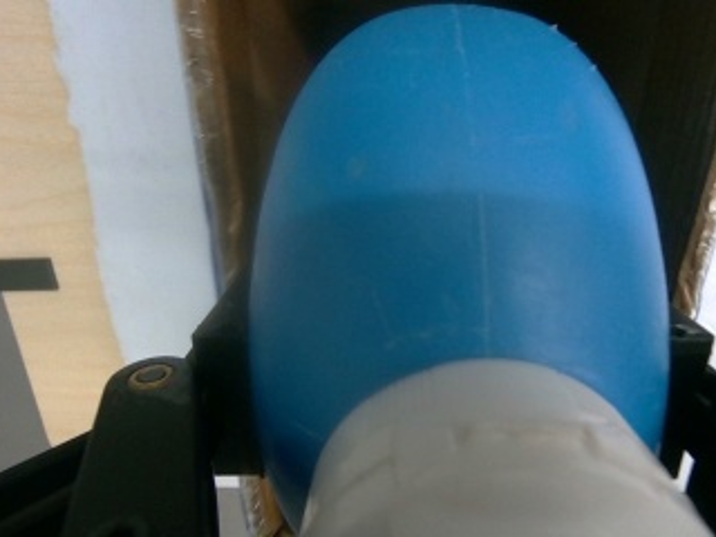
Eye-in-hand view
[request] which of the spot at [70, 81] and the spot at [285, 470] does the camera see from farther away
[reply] the spot at [70, 81]
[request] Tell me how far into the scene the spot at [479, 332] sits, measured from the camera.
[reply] approximately 64 mm
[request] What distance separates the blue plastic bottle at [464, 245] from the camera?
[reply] approximately 66 mm
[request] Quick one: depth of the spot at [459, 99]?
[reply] approximately 70 mm
